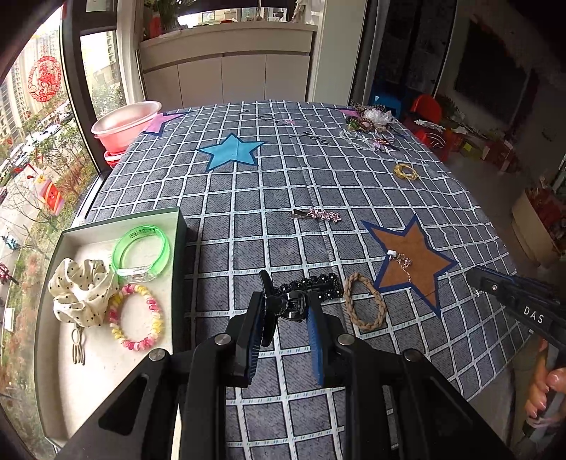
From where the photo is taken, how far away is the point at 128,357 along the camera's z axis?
15.2 cm

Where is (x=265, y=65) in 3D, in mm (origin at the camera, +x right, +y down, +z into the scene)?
(-133, -1157, 1088)

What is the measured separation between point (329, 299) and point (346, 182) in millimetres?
202

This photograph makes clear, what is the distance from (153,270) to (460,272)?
0.397m

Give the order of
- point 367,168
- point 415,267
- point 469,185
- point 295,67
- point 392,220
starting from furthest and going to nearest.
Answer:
1. point 469,185
2. point 295,67
3. point 367,168
4. point 392,220
5. point 415,267

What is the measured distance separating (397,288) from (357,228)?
0.305 feet

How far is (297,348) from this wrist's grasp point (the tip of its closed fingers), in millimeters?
84

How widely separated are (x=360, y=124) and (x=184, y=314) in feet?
1.737

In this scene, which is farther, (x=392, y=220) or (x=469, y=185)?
(x=469, y=185)

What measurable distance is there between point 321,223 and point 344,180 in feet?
0.353

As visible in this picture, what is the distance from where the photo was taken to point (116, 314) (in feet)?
0.565

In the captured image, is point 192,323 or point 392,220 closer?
point 192,323

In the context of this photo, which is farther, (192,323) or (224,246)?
(224,246)

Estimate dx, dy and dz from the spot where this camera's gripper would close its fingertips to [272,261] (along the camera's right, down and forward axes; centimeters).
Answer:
(-1.4, -1.4, 10.7)

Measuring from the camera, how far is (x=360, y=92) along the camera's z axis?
120.4cm

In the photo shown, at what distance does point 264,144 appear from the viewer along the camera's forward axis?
38.1cm

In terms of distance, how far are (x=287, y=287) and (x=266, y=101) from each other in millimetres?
567

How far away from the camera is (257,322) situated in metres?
0.096

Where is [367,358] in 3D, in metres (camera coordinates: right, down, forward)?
(0.029, 0.042, 0.067)

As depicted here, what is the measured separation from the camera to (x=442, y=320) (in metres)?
0.203

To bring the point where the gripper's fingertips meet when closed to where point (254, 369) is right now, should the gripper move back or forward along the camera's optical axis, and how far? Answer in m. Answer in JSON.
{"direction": "back", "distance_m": 0.054}

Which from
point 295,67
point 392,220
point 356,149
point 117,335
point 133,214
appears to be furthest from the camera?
point 295,67

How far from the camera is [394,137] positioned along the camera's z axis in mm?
483

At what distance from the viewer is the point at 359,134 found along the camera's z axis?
444mm

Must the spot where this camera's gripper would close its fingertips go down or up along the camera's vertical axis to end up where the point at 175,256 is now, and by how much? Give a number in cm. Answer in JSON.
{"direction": "up", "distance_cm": 2.0}

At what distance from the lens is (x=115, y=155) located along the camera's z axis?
30.98 inches

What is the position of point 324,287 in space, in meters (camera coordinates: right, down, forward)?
(0.040, 0.046, 0.218)
